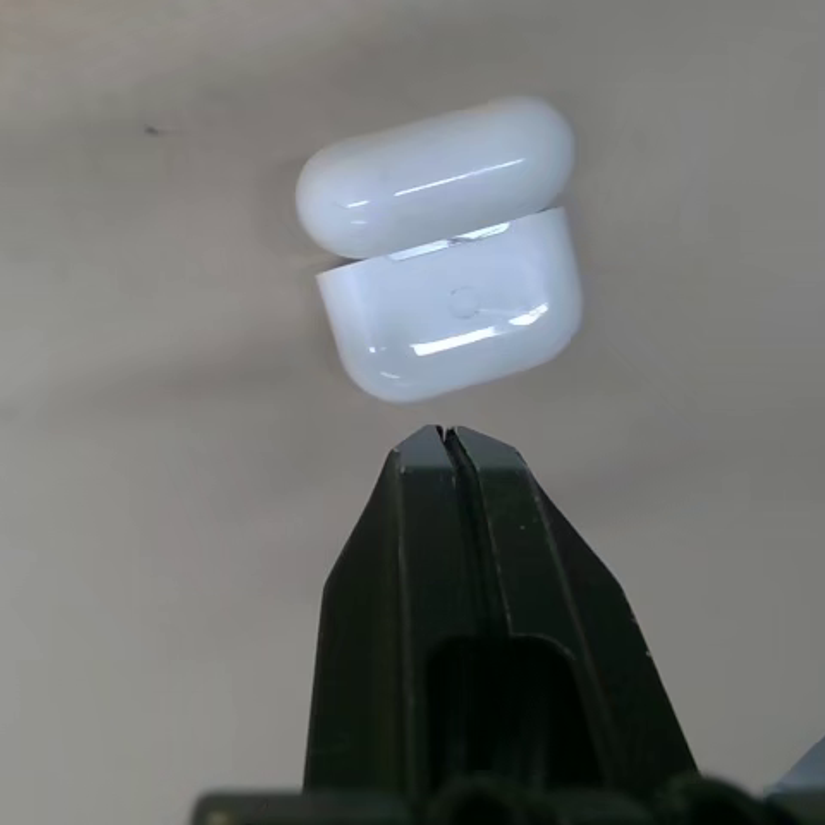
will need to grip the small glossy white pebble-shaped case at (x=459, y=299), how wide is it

I'd put it at 49mm.

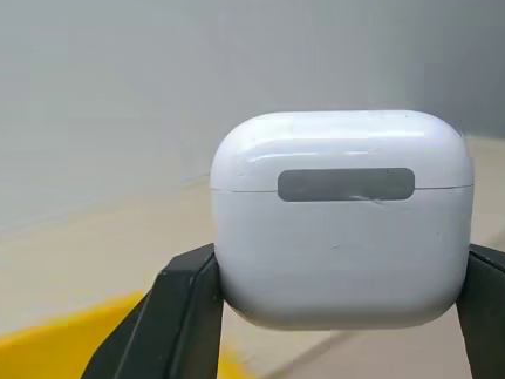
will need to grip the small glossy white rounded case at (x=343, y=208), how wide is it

I'd put it at 47mm.

